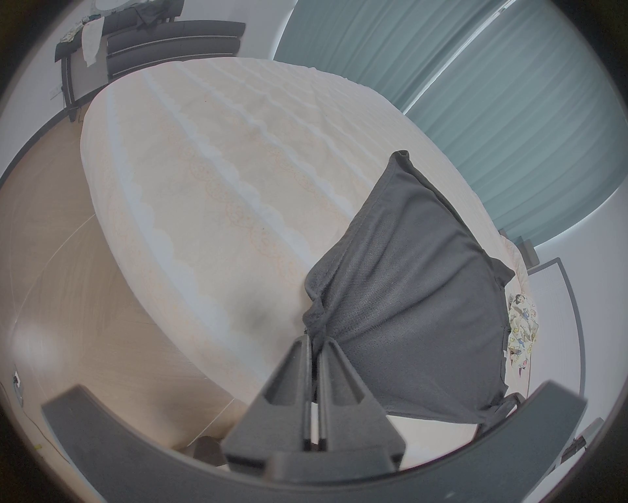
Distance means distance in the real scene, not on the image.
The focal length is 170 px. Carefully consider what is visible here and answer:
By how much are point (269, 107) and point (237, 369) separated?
1.018 ft

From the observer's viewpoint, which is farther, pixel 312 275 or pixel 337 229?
pixel 337 229

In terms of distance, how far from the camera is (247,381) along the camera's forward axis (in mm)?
82

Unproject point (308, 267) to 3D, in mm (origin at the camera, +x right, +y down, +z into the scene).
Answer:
(-4, 12, 126)

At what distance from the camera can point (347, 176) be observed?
0.199 metres

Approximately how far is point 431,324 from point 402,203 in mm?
158

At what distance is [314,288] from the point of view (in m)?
0.118

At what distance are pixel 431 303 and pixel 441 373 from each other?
8.1 centimetres

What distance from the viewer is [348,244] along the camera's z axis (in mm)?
148

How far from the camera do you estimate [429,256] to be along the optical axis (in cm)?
19.0

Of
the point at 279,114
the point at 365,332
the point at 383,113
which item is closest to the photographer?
the point at 365,332

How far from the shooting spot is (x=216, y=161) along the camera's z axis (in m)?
0.129

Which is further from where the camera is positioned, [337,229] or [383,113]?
[383,113]

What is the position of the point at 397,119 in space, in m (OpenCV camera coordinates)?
(0.386, -0.607, 0.609)

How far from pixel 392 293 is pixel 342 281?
0.054 metres

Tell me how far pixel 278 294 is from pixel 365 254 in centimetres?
8.6

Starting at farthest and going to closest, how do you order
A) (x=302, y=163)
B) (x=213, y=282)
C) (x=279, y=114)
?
(x=279, y=114) → (x=302, y=163) → (x=213, y=282)

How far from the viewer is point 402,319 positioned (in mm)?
139

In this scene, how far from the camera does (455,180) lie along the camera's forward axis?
0.613 m

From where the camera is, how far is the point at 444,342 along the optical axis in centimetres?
15.1

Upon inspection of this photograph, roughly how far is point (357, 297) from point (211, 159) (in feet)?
0.573

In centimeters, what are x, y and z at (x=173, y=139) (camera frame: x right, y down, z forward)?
(-13.7, -11.0, 11.8)
